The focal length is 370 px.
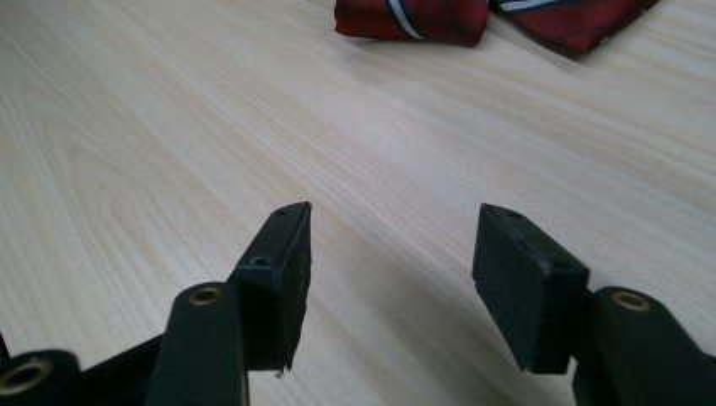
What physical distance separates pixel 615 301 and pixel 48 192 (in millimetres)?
245

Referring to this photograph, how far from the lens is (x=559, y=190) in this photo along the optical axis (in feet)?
0.423

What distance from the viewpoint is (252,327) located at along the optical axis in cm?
7.1

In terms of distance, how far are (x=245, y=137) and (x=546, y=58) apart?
13.7 centimetres

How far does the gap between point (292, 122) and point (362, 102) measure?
34mm

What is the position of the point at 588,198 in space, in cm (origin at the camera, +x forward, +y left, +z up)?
(12.6, -7.9, 0.1)

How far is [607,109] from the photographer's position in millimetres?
137

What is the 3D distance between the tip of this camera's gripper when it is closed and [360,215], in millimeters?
32

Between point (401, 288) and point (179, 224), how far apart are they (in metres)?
0.102

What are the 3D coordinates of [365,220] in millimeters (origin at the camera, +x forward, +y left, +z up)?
(142, -3, -7)

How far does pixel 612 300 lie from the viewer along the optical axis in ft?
0.209

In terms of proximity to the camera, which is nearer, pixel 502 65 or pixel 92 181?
pixel 502 65

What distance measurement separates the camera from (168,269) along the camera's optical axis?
0.154 meters

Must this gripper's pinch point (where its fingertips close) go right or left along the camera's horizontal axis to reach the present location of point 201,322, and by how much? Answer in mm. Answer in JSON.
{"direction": "left", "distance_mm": 34}

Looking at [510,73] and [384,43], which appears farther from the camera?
[384,43]

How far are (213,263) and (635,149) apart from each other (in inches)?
6.48

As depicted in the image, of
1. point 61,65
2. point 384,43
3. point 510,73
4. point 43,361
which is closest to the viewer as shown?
point 43,361

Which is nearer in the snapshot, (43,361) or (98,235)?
(43,361)

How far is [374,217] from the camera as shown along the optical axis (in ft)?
0.466

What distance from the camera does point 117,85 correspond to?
214 millimetres

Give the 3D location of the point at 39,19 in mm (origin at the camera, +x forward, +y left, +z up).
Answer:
(268, 233, 134)

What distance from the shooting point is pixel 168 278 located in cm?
15.3

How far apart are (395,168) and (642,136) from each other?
88 millimetres

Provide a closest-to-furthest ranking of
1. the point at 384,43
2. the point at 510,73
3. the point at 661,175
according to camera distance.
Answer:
the point at 661,175 → the point at 510,73 → the point at 384,43

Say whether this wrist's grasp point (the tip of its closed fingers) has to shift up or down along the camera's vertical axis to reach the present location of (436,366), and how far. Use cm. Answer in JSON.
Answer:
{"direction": "down", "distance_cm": 4.5}

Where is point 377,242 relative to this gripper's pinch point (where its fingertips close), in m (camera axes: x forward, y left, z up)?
(0.025, 0.001, -0.008)

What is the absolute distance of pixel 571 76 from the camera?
0.146m
